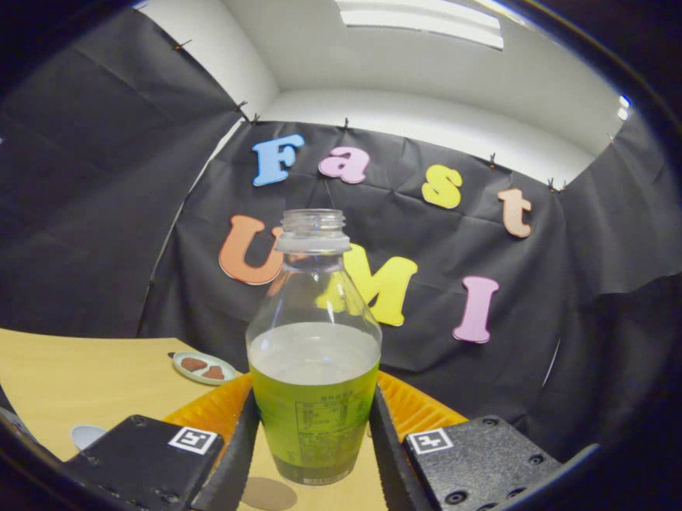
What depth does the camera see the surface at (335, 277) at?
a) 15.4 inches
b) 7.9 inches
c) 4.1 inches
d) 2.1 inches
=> c
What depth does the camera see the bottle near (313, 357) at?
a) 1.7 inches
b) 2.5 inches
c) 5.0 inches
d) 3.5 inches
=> d
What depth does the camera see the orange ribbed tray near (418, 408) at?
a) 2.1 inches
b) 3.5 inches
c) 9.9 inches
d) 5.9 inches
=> b
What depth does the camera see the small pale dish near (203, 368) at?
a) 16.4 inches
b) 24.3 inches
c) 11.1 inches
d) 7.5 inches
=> b
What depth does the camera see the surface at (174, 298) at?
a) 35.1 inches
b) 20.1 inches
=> a
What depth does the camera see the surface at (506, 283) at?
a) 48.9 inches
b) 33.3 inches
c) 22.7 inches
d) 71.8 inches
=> b
